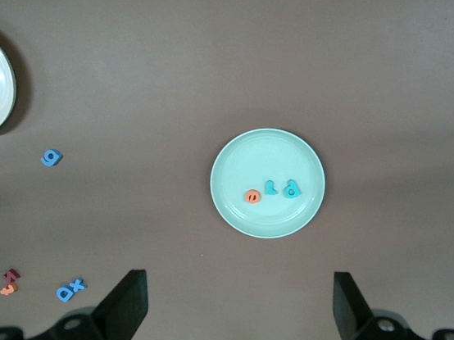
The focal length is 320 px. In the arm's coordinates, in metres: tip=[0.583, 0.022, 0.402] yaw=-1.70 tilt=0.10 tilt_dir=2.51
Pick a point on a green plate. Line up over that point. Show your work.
Green plate: pixel (267, 147)
Spot straight below the gripper: (266, 150)
Error right in the image ≈ 0.002 m
Error up in the image ≈ 0.007 m
Image right, in the arm's axes = (cos(yaw), sin(yaw)) = (cos(-1.70), sin(-1.70)) = (-0.129, -0.992)
Image up, in the arm's axes = (-sin(yaw), cos(yaw)) = (0.992, -0.129)
Move = error right × image right + error up × image up = 0.002 × (-0.129, -0.992) + 0.007 × (0.992, -0.129) = (0.007, -0.003) m
New position = tip + move = (0.583, 0.022) + (0.007, -0.003) = (0.590, 0.019) m
Distance to move = √(0.007² + (-0.003)²) = 0.008 m
Lined up before moving (within 0.02 m)? 0.008 < 0.02, so yes
